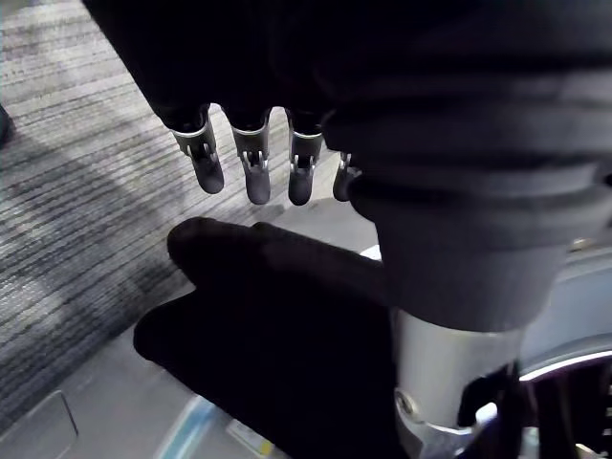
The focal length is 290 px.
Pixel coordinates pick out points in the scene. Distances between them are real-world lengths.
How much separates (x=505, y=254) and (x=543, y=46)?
34 millimetres

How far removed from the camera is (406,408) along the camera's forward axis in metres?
0.097

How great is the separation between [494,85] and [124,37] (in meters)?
0.092

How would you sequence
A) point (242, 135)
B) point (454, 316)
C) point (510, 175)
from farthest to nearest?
point (242, 135) → point (454, 316) → point (510, 175)

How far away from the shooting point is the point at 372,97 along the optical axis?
0.055 m

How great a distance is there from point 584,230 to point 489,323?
2.7 centimetres

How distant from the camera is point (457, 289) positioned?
6.4cm

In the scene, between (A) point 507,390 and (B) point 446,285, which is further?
(A) point 507,390

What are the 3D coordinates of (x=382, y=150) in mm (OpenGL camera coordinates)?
(14, 18, -58)

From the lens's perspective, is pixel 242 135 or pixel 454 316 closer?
pixel 454 316

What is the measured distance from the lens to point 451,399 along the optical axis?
90 millimetres

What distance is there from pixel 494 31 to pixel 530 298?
52mm

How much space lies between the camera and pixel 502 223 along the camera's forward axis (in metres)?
0.052

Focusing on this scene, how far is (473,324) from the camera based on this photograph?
0.069 m

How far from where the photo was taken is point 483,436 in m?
0.093

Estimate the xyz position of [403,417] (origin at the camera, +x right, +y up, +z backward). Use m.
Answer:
(0.030, -0.061, -0.098)

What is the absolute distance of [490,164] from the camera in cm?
4.8

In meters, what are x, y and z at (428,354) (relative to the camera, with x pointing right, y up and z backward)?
(0.033, -0.034, -0.084)

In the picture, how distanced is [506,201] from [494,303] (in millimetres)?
25

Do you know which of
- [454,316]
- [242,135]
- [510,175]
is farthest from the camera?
[242,135]

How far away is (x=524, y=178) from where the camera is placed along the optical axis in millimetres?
49

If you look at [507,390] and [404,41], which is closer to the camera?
[404,41]

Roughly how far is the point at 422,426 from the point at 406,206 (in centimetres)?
7.9
